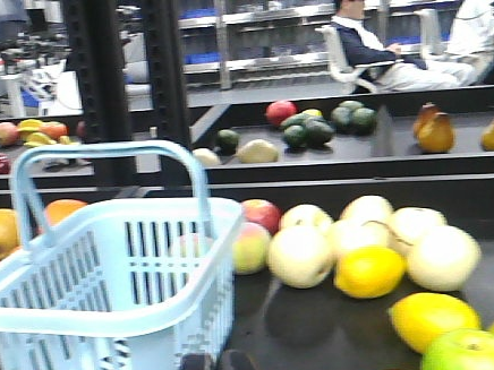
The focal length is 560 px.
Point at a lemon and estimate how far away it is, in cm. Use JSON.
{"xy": [422, 316], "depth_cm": 56.3}
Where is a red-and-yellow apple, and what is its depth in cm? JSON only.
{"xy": [250, 248], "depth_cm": 77.5}
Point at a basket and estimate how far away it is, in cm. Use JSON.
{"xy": [158, 266], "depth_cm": 68.9}
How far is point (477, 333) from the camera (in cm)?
49.7
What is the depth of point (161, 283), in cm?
69.7
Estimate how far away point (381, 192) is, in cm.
91.4
